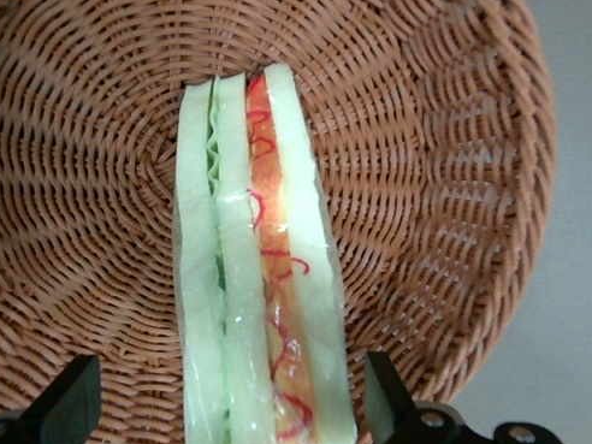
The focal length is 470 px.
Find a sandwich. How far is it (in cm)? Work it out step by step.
Position in the image: (259, 279)
Edges: (175, 270), (338, 260)
Size in the image = √((338 - 175)² + (270 - 260)²) = 163 px
True size ≈ 5.4 cm
Depth = focal length × true size / size in the image = 470 × 5.4 / 163 = 15.6 cm
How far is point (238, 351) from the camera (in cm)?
13.7
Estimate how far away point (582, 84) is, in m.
0.239
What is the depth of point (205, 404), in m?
0.134
